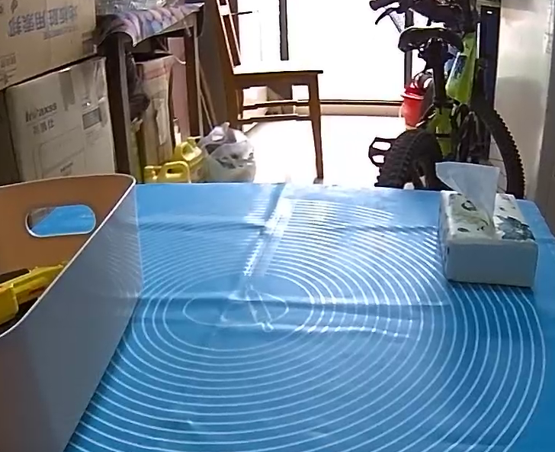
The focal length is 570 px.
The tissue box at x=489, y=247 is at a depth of 52.2 cm.
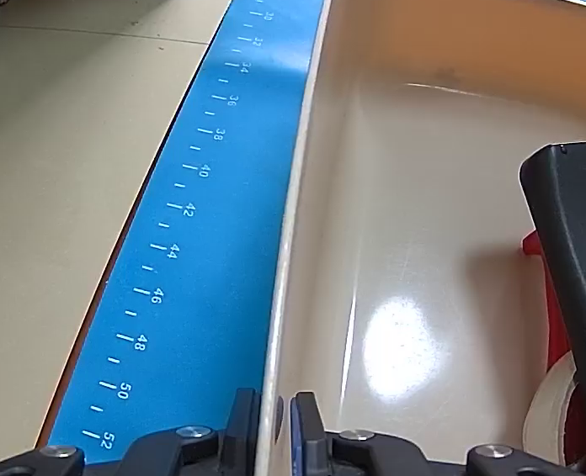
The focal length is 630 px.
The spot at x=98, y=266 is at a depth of 73.3 cm.
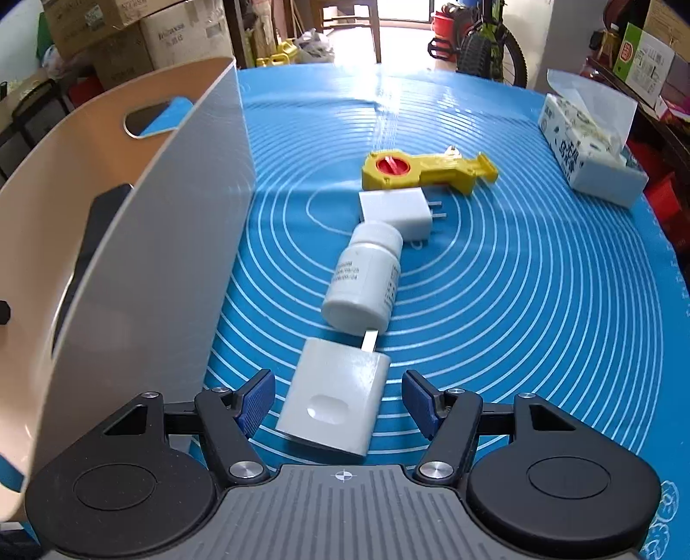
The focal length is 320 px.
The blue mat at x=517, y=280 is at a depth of 20.1 cm.
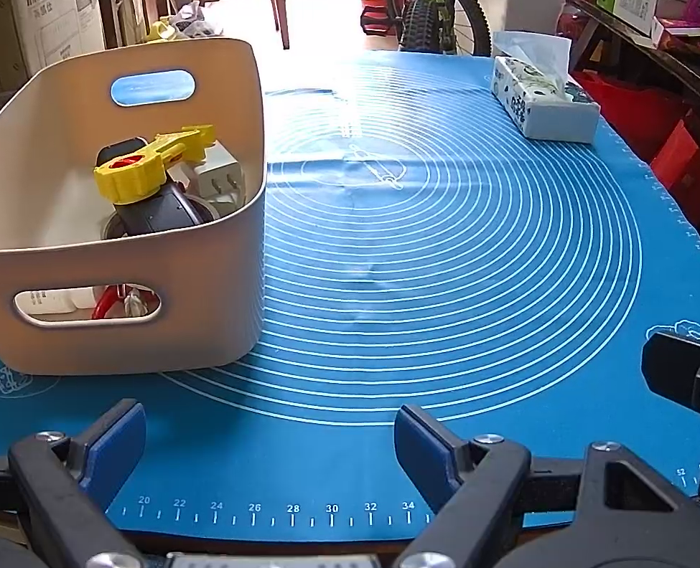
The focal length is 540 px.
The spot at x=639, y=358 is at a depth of 33.8 cm.
